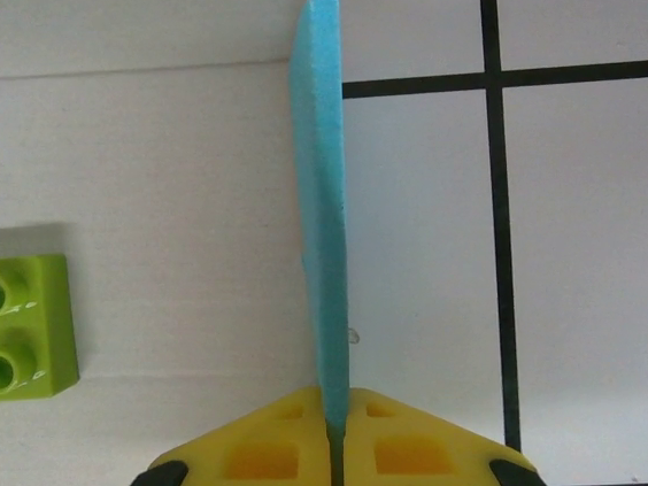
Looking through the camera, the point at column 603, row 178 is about 10.7 cm away.
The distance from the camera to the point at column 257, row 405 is 11.1 cm.
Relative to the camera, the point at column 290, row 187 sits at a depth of 10.9 cm.
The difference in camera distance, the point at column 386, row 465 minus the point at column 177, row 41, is -3.9 cm.
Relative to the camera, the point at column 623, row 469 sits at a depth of 10.7 cm.
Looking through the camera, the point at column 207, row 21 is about 11.0 cm away.
